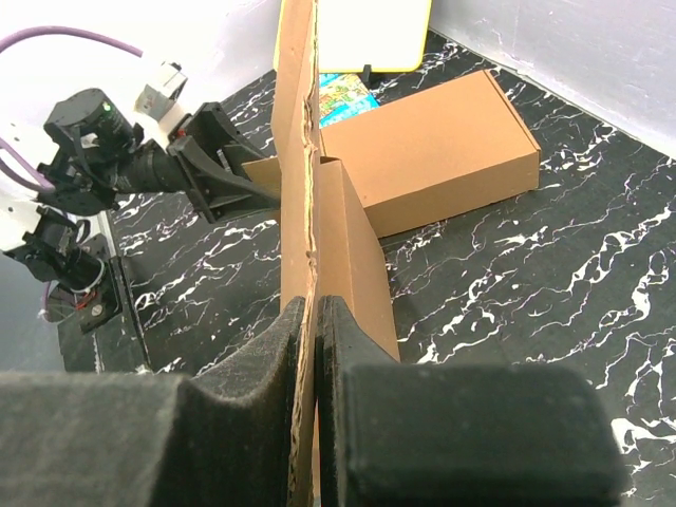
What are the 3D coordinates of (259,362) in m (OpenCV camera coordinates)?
(-0.016, 0.021, 0.084)

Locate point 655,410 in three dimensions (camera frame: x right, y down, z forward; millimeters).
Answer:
(289, 139, 375)

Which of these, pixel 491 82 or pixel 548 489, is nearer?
pixel 548 489

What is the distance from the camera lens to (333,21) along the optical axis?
763mm

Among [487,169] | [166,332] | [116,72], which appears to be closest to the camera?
[487,169]

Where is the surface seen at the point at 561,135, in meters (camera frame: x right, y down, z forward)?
(0.307, -0.168, 0.569)

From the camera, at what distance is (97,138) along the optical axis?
41.4 centimetres

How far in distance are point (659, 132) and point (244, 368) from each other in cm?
63.1

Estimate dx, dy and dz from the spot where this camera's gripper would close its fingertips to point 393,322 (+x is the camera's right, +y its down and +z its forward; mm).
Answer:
(72, 59, 335)

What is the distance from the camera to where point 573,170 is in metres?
0.533

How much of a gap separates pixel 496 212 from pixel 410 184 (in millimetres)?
120

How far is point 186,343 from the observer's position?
22.56 inches

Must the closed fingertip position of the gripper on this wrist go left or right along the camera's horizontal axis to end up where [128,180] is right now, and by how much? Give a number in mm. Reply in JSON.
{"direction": "left", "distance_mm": 227}

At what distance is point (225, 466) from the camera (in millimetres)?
50

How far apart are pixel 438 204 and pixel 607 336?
0.237 metres

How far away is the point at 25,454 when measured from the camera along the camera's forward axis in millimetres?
29

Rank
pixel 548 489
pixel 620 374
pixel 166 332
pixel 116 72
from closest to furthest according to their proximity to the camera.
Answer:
pixel 548 489 < pixel 620 374 < pixel 166 332 < pixel 116 72

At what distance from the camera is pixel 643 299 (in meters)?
0.427

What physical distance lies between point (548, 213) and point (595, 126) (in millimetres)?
162

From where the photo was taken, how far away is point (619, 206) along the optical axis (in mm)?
489

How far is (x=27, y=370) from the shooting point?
0.639m

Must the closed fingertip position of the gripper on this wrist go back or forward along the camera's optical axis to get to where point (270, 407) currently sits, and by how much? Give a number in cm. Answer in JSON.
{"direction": "back", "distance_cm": 8.2}

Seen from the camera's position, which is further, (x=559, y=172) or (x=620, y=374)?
(x=559, y=172)

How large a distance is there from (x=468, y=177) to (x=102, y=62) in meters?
0.701

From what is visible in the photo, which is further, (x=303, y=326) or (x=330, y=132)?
(x=330, y=132)

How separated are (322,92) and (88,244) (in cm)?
50.7

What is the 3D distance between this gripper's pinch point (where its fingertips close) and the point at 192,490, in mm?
110
